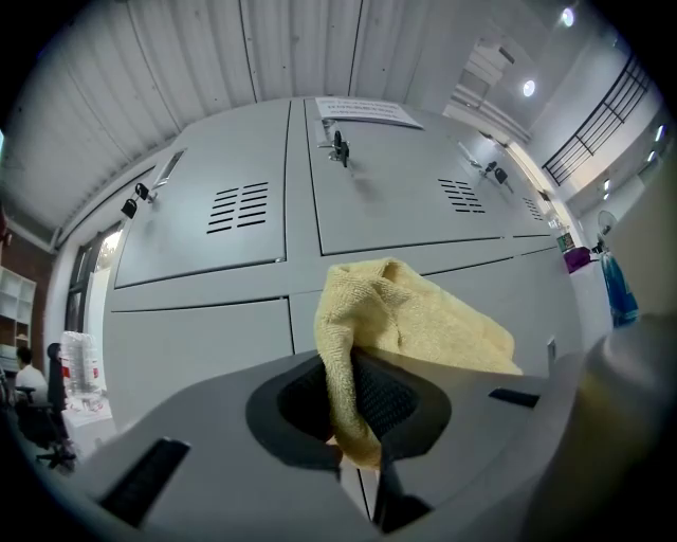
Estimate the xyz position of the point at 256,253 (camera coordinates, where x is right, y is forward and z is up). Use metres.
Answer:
(-0.073, 0.130, 0.015)

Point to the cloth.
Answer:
(413, 324)

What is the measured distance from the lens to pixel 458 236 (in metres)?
0.157

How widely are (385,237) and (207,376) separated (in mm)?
196

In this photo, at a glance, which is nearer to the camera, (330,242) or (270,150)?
(330,242)

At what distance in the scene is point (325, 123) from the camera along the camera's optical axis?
216 mm

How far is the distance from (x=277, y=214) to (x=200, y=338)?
0.131 meters

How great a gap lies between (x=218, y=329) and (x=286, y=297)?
0.206 ft

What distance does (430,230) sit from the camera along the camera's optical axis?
0.509ft

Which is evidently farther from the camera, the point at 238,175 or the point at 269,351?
the point at 238,175

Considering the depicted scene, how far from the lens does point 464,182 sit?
198 millimetres

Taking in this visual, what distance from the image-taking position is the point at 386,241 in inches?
5.70

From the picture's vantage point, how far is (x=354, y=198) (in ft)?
0.523

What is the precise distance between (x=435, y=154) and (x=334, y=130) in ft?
0.570

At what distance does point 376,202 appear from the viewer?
0.160 metres

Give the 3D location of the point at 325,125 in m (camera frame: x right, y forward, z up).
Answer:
(-0.026, 0.213, 0.244)

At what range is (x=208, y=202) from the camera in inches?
5.70

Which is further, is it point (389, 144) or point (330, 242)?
point (389, 144)
